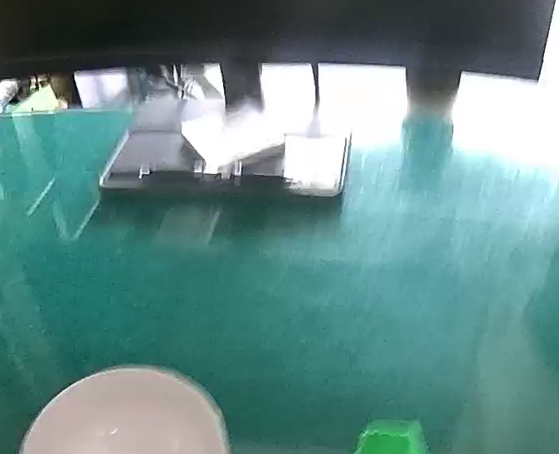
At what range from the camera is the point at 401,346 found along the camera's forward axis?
0.386 m

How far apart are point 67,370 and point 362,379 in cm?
19.6

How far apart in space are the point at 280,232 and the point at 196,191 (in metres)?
0.087

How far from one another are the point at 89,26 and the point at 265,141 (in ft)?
0.608

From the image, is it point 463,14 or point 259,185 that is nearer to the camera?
point 463,14

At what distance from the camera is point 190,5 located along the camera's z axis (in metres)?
0.452

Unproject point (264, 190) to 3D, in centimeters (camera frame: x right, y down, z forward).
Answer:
(-1.3, -3.0, 50.8)

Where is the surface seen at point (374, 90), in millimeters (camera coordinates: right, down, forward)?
(100, -151, 664)

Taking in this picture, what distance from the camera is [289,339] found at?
39.8 cm

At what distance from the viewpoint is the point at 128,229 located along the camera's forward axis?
49.9cm

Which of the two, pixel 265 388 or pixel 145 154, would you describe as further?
pixel 145 154

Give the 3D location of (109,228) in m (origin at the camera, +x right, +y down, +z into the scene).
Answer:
(-0.142, -0.002, 0.502)

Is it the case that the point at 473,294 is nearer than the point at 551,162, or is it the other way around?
the point at 473,294

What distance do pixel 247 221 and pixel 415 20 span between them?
0.663ft

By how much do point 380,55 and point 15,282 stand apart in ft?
1.083

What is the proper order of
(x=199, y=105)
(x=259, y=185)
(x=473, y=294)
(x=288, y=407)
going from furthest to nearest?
(x=199, y=105) → (x=259, y=185) → (x=473, y=294) → (x=288, y=407)

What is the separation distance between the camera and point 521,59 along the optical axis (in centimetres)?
43.1

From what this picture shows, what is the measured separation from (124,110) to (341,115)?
9.46 inches

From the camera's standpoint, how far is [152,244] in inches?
18.94

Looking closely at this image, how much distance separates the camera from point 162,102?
63.9 centimetres

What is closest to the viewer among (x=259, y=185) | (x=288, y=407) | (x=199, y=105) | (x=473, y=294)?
(x=288, y=407)

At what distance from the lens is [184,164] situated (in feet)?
1.770

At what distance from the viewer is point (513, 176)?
1.744 feet
